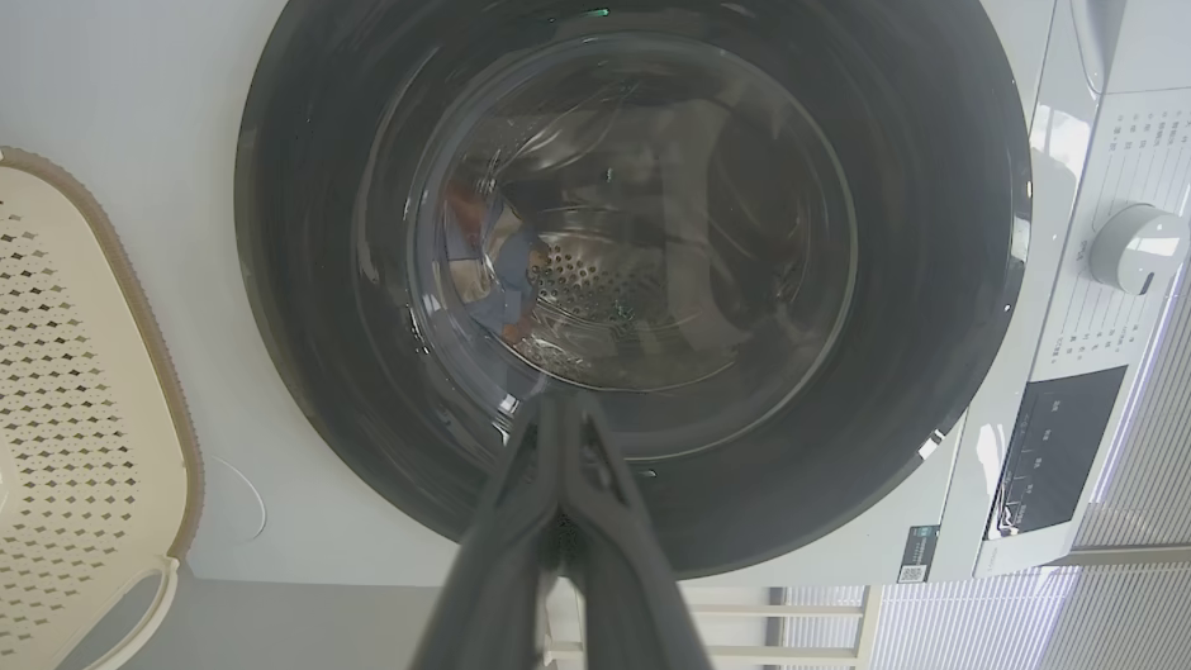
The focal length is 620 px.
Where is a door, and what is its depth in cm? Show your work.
Position in the image: (906, 172)
Opposite edges: (236, 217), (1010, 217)
Apparent size = 1010 − 236 = 774 px
Actual size ≈ 44.6 cm
Distance = focal length × actual size / apparent size = 620 × 44.6 / 774 = 35.7 cm
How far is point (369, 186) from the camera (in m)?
0.371
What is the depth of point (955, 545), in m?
0.478
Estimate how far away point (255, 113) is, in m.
0.343
